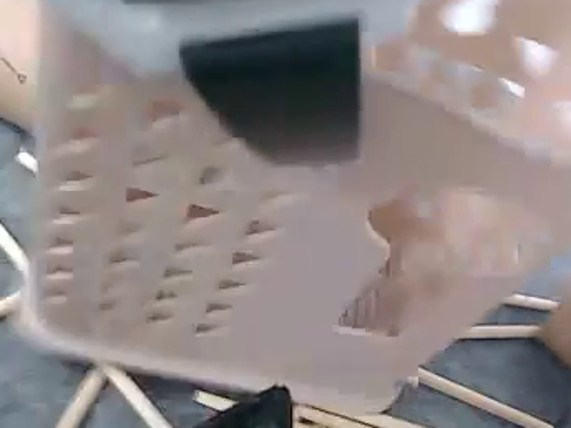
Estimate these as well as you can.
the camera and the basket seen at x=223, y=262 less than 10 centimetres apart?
no

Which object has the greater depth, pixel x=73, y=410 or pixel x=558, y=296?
pixel x=558, y=296

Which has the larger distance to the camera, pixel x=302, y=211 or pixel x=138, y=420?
pixel x=138, y=420

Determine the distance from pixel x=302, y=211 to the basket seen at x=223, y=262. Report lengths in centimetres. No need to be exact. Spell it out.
three centimetres

